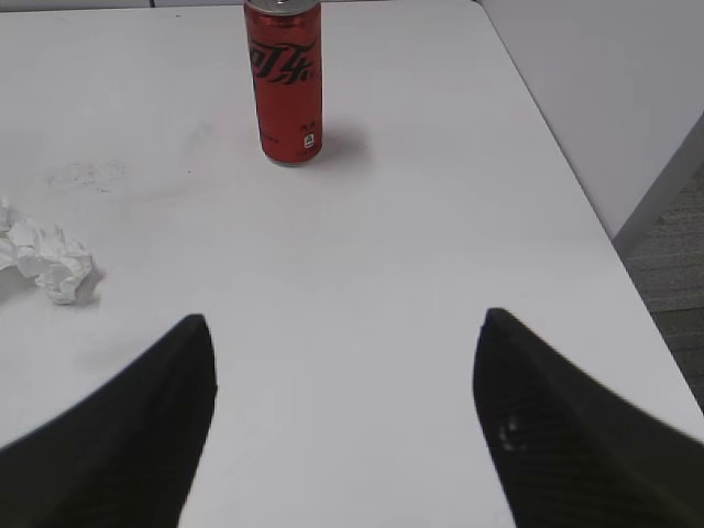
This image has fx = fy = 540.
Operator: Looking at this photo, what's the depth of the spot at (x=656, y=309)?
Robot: 140.6 centimetres
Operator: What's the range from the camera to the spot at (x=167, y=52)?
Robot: 57.4 centimetres
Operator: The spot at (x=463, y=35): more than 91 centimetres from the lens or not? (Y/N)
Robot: N
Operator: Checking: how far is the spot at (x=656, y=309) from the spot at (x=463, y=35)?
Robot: 109.6 centimetres
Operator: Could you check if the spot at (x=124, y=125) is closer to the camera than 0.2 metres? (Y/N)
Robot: N
